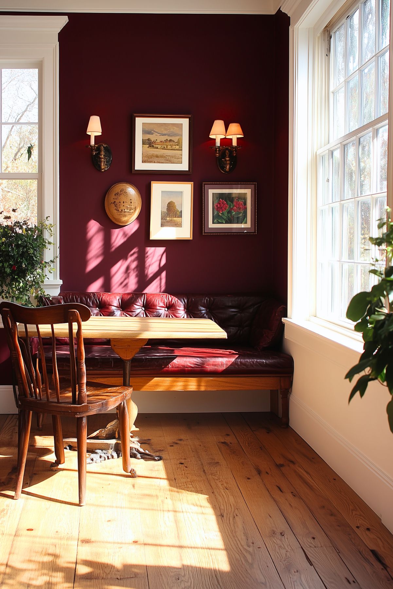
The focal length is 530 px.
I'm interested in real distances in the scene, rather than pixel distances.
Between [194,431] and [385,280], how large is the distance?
2502 millimetres

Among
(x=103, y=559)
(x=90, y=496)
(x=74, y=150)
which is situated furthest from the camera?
(x=74, y=150)

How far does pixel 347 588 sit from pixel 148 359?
210cm

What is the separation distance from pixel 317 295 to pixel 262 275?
3.06 ft

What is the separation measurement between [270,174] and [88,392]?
2635 millimetres

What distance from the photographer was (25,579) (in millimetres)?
1947

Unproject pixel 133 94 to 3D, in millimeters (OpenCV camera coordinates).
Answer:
(-521, -1670, 4395)

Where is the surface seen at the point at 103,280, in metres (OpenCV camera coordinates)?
(-0.78, -0.12, 4.43)

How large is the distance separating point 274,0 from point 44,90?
2011 mm

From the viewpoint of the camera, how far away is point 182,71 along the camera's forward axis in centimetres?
440

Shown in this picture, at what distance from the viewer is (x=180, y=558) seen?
210cm

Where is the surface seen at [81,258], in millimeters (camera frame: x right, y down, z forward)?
(-961, -299, 4410)

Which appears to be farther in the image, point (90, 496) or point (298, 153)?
point (298, 153)

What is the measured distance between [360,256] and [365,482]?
1233mm

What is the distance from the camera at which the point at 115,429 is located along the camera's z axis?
11.3 ft

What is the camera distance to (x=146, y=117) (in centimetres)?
437

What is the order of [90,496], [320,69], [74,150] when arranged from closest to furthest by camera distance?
[90,496] → [320,69] → [74,150]

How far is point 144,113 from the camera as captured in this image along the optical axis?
14.4ft

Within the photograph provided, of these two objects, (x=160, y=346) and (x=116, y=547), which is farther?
(x=160, y=346)

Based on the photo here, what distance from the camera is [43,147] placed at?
4.32 meters

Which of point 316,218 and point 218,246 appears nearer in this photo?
point 316,218

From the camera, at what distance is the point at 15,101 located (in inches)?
173

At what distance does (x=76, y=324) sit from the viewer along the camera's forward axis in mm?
3125
